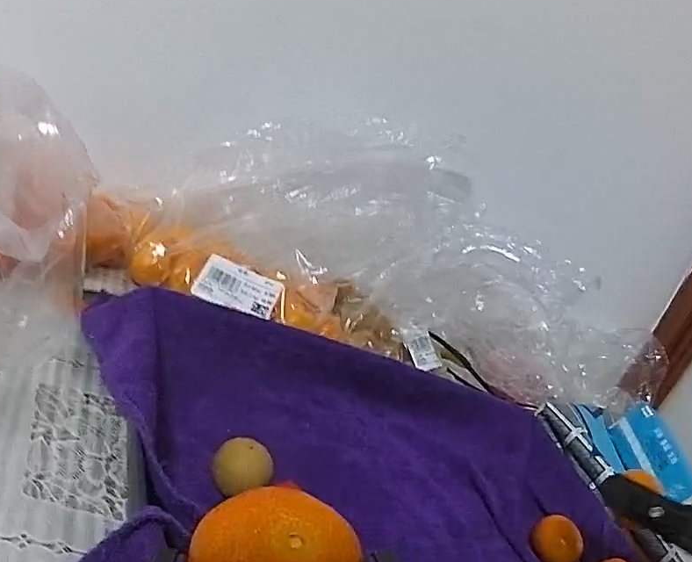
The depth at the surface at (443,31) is 45.8 centimetres.
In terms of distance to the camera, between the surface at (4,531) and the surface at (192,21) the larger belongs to the surface at (192,21).
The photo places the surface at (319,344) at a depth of 33.7 centimetres.
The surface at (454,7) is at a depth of 45.0 centimetres.
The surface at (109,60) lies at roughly 37.4 centimetres from the camera.
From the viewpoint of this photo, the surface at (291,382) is 32.2 centimetres away.
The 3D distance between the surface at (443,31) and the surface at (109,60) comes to 28.4 centimetres.
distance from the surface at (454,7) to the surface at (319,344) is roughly 34.3 centimetres
